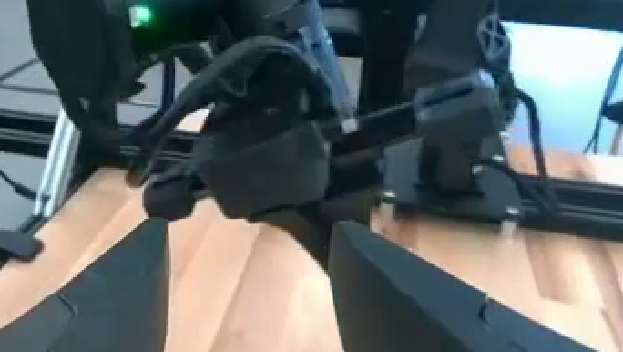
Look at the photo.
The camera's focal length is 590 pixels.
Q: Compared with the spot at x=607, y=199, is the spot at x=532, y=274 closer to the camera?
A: Yes
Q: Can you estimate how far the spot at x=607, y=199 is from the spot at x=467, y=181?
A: Around 13.6 centimeters, point to point.
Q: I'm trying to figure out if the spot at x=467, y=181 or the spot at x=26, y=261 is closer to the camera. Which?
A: It's the spot at x=26, y=261.
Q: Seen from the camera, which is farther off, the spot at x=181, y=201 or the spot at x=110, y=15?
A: That would be the spot at x=181, y=201.
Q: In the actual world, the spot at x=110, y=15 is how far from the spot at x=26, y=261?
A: Roughly 34.3 centimeters in a straight line.
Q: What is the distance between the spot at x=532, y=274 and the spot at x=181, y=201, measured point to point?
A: Around 33.9 centimeters.
